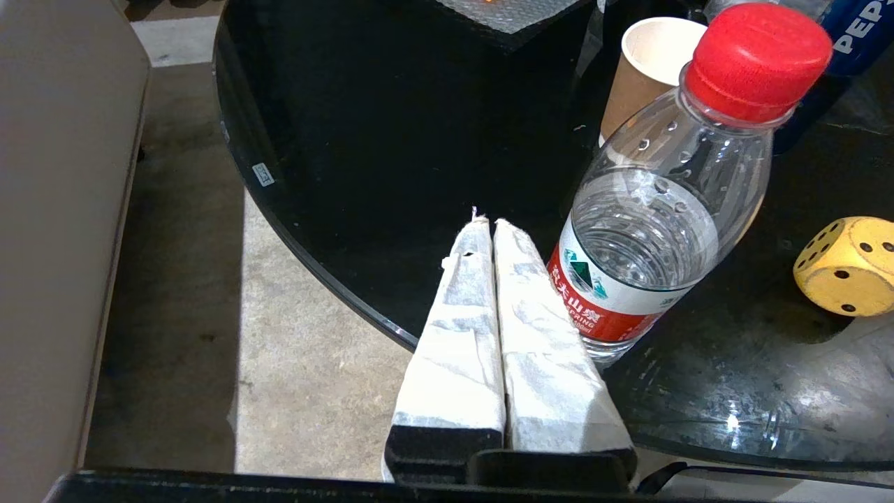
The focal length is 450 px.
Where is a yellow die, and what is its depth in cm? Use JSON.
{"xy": [846, 259], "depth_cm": 28.1}
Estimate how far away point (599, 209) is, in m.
0.178
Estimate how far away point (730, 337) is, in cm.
30.1
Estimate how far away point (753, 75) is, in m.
0.118
